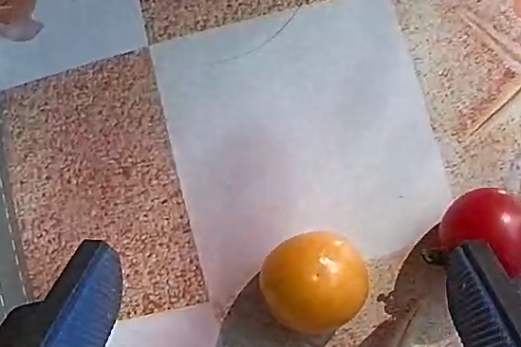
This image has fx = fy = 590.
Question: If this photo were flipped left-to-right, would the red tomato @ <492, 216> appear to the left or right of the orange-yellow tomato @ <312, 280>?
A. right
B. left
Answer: B. left

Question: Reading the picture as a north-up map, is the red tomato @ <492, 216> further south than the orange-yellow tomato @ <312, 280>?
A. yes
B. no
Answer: B. no

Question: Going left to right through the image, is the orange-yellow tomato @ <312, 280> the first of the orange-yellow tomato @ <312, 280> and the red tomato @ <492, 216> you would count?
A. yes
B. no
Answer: A. yes

